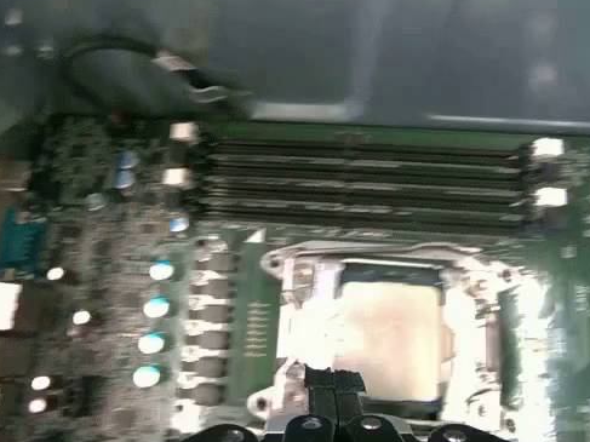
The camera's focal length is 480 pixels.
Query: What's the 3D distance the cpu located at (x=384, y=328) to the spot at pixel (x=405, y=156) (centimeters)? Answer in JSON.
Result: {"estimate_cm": 7.4}
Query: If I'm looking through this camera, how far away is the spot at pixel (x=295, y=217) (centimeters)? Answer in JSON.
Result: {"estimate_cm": 20.6}
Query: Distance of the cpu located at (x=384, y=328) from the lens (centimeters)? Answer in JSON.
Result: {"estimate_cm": 18.6}
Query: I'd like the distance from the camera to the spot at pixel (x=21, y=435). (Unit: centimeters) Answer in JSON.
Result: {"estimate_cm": 19.2}
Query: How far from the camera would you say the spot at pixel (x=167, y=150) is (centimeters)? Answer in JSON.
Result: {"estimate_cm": 21.9}
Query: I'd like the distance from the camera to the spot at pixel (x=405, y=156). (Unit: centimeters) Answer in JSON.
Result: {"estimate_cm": 20.7}
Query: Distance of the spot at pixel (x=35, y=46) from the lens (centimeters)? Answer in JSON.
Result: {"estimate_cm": 17.0}
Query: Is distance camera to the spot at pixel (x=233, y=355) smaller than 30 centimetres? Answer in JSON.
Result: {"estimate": true}
